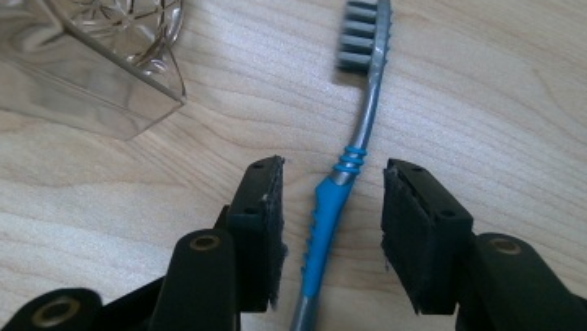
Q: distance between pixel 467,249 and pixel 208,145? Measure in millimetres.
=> 92 millimetres
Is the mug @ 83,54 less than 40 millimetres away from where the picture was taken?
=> no
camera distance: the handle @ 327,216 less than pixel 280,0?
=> yes
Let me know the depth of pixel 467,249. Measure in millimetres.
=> 71 millimetres
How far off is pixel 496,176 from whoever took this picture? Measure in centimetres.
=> 12 centimetres
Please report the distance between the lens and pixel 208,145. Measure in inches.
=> 5 inches
